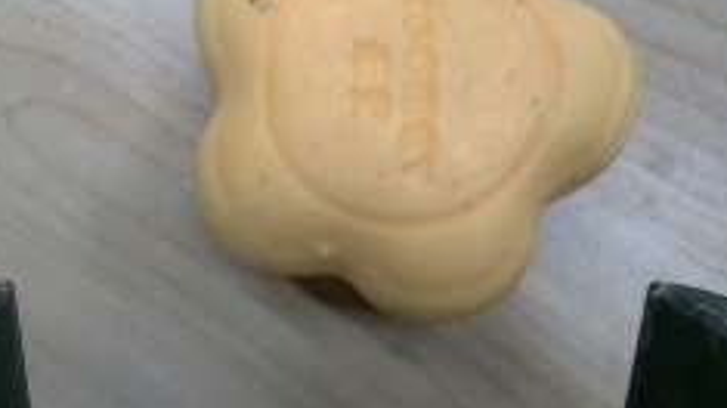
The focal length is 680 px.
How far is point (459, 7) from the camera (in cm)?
8.7
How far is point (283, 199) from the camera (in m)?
0.091
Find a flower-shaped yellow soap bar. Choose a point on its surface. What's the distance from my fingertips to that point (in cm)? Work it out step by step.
Where the fingertips would meet: at (342, 329), depth: about 11.2 cm
Flower-shaped yellow soap bar: at (428, 85), depth: about 8.6 cm
Ahead = object depth - fingertip depth = 8.6 - 11.2 = -2.6 cm
Right of the fingertips: about 0.9 cm
Down from the fingertips: about -3.3 cm
Straight-line distance = sqrt(ahead^2 + right^2 + down^2) = sqrt((-2.6)^2 + 0.9^2 + (-3.3)^2) = 4.3 cm
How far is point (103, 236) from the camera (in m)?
0.127
